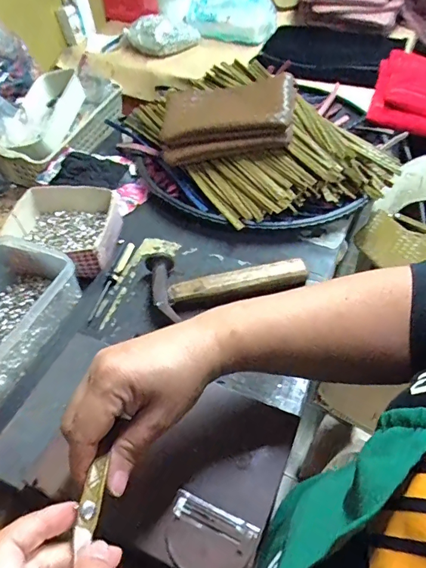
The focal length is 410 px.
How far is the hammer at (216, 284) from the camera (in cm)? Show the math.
Opposite edges: (148, 270), (307, 275)
Physical size across the view ≈ 20.7 cm
Size in the image = √((307 − 148)² + (275 − 270)²) = 159 px
Distance from the camera = focal length × physical size ÷ size in the image = 410 × 20.7 ÷ 159 = 53.4 cm
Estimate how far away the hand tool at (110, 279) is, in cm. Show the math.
Opposite edges: (130, 242), (88, 324)
Physical size across the view ≈ 12.1 cm
Size in the image = √((130 − 88)² + (324 − 242)²) = 92 px
Distance from the camera = focal length × physical size ÷ size in the image = 410 × 12.1 ÷ 92 = 53.9 cm
